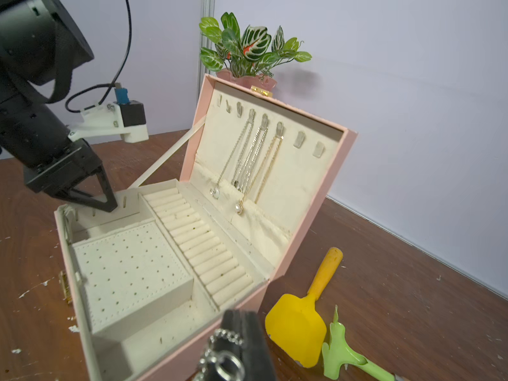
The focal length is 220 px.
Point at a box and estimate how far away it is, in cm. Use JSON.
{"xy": [170, 260], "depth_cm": 28.1}
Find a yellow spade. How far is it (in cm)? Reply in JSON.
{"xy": [295, 325], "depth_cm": 29.4}
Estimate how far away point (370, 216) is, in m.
0.544
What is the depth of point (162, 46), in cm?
66.1
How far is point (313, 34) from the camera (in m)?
0.536
